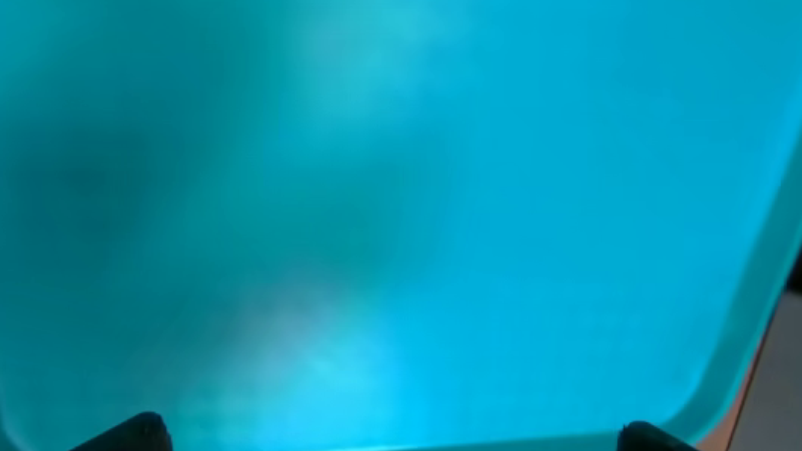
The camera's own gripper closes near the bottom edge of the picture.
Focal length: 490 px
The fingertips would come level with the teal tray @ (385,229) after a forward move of 14 centimeters.
